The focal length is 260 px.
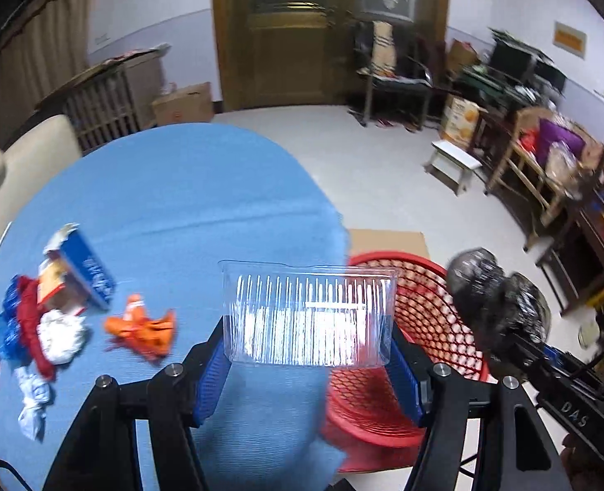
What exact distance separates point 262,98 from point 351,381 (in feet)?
8.505

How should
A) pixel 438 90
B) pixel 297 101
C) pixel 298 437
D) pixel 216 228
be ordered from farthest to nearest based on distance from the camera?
pixel 297 101
pixel 438 90
pixel 216 228
pixel 298 437

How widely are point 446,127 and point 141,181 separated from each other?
228.3 centimetres

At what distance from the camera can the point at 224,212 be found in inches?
12.22

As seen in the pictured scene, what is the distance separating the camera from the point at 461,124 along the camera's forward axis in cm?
166.8

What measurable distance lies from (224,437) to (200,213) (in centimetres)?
25.9

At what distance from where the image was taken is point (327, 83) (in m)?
2.159

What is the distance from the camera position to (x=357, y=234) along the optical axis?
1.678 feet

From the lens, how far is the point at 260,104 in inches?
89.66

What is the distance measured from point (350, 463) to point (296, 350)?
298 millimetres

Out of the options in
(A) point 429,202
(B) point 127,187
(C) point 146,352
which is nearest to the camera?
(C) point 146,352

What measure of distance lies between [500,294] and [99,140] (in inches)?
100.36

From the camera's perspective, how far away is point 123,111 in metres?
1.440

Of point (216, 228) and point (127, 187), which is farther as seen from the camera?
point (127, 187)

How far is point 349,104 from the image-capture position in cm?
234.5

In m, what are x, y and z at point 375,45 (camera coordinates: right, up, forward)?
(0.649, 1.814, 1.692)

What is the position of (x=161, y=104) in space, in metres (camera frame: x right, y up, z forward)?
(-1.181, 1.192, 1.659)

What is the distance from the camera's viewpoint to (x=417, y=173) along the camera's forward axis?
148.5 cm

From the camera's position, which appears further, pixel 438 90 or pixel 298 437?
pixel 438 90

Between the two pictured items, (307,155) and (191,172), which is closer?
(191,172)

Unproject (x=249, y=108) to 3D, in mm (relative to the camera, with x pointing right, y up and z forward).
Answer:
(-536, 1403, 2294)

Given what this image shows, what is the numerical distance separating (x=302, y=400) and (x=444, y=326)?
232mm

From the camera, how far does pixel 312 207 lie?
31.8cm
